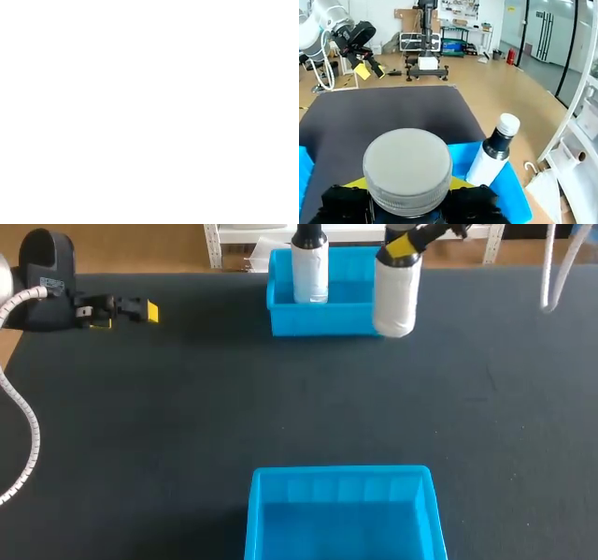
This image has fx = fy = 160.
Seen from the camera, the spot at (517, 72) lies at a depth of 356cm.
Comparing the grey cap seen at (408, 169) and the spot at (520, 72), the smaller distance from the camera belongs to the grey cap seen at (408, 169).
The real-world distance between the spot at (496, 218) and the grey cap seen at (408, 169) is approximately 5cm.
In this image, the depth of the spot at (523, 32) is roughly 342cm.
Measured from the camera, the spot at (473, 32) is 411cm away.
